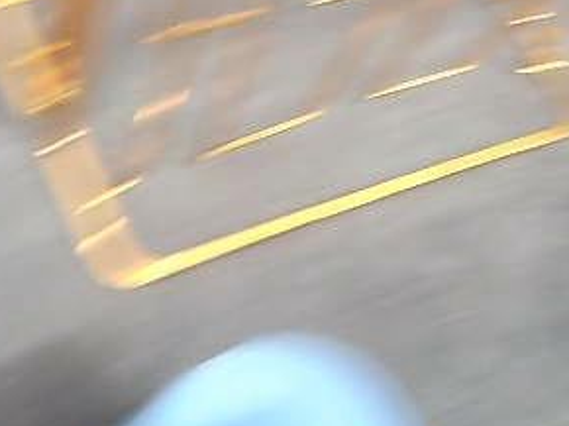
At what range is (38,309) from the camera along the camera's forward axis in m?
0.295

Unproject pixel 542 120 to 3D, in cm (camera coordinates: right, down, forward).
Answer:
(11.6, -4.1, 41.1)

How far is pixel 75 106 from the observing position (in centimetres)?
33.9

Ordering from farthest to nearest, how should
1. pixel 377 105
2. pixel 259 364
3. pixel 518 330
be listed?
pixel 377 105, pixel 518 330, pixel 259 364

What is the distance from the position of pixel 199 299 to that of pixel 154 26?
124 mm

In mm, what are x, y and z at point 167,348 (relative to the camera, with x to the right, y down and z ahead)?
(-40, 46, 301)

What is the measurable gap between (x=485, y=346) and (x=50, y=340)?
0.162 m

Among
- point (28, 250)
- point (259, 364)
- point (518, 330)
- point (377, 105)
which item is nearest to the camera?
point (259, 364)

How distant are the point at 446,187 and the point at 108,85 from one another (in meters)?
0.144

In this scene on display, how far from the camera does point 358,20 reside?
407 mm

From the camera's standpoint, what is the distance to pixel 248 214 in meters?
0.338

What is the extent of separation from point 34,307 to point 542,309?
0.197 metres

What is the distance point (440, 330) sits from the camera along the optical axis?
1.109 ft

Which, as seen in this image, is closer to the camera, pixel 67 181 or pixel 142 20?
pixel 67 181

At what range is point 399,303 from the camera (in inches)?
13.34

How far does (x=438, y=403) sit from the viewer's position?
0.322 m

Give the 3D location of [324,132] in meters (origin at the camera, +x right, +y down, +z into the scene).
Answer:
(0.016, -0.033, 0.369)

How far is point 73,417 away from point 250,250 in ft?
0.298

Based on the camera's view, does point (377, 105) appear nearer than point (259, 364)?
No

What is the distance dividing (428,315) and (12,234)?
0.156 meters

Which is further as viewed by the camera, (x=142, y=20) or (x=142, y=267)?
(x=142, y=20)

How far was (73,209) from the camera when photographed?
317 mm

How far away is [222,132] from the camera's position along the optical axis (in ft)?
1.161
